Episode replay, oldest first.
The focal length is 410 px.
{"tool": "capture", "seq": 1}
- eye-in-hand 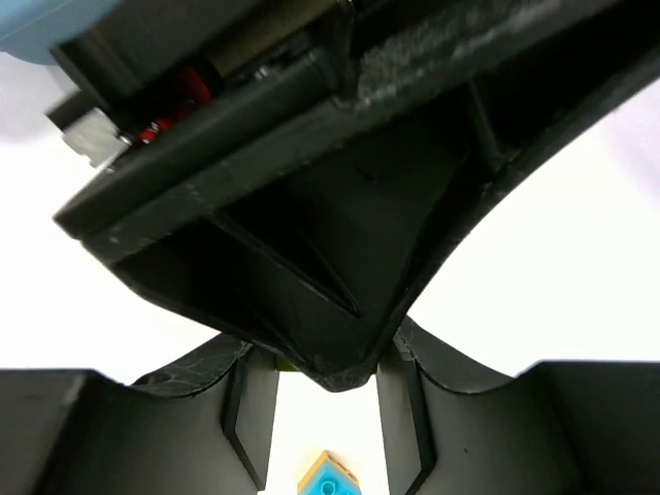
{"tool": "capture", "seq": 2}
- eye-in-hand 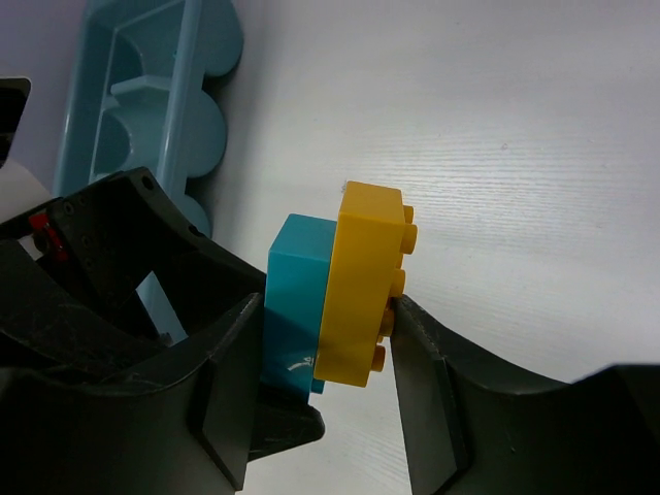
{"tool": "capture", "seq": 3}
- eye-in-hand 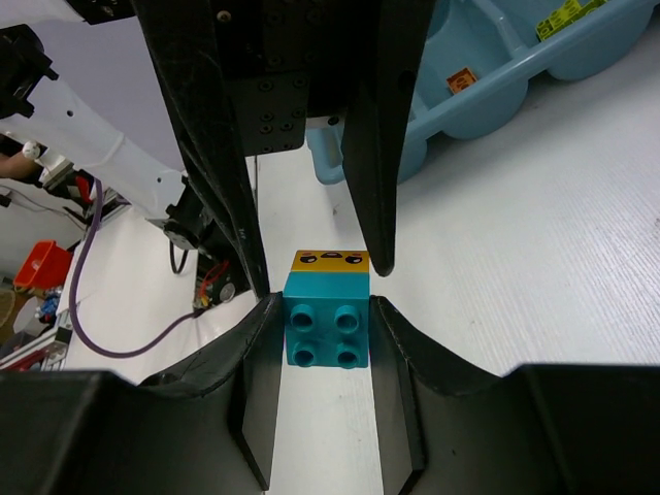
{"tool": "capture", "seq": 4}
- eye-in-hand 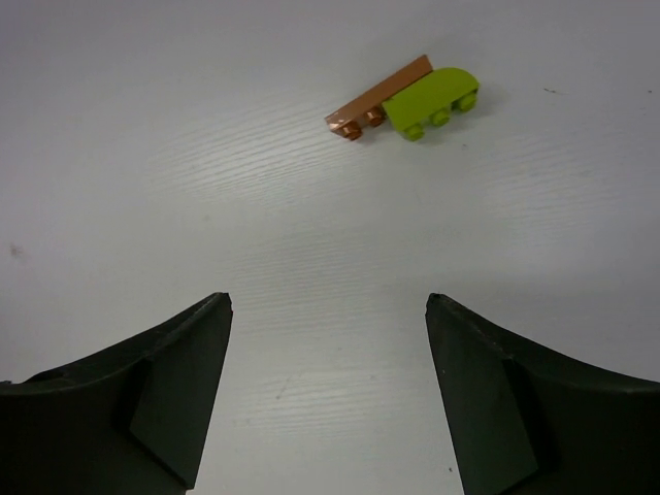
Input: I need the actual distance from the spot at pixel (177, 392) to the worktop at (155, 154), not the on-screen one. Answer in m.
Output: 0.246 meters
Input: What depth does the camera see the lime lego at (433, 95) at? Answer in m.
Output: 0.211 meters
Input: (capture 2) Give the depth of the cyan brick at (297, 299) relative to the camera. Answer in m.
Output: 0.130 meters
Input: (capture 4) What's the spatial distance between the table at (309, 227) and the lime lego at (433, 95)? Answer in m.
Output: 0.113 meters
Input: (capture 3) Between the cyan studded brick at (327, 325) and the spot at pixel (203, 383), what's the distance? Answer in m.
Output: 0.078 meters
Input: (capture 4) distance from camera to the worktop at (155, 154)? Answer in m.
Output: 0.303 meters
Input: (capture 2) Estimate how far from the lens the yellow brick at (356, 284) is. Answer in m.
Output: 0.125 meters
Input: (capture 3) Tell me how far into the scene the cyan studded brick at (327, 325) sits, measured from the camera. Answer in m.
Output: 0.145 meters
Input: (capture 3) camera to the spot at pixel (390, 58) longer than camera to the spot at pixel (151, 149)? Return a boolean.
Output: False
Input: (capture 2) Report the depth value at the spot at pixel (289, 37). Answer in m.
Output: 0.451 meters
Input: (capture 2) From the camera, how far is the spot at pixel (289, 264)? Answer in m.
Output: 0.125 meters
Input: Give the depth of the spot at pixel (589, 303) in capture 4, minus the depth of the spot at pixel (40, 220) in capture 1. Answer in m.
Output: -0.092 meters
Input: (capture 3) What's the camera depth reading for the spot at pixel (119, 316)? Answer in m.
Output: 0.758 meters
